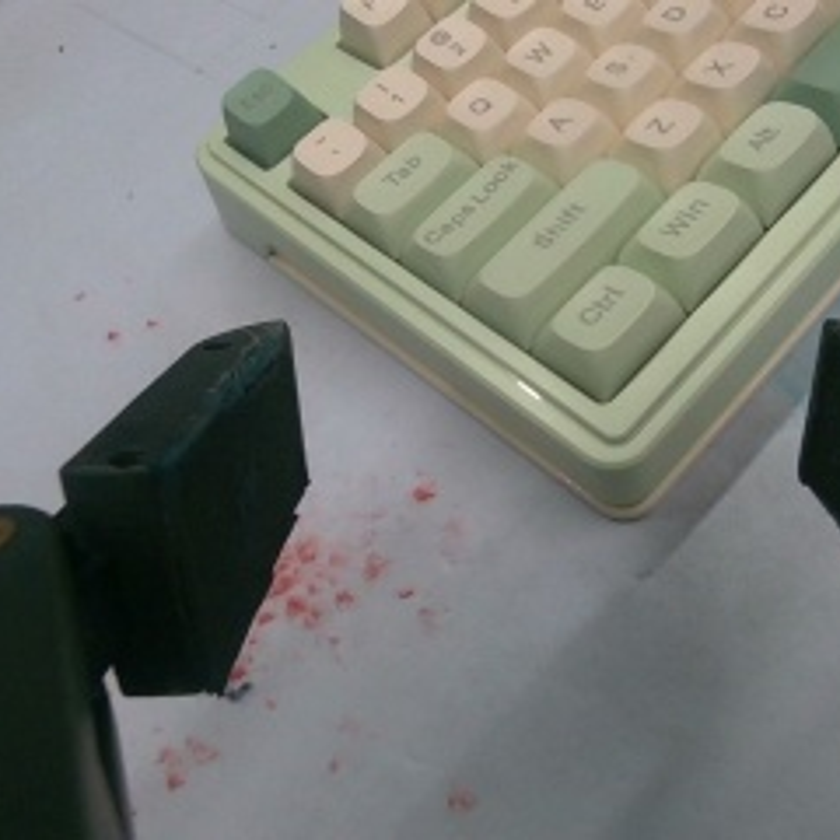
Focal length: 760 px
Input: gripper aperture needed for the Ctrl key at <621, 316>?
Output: 0.9 in
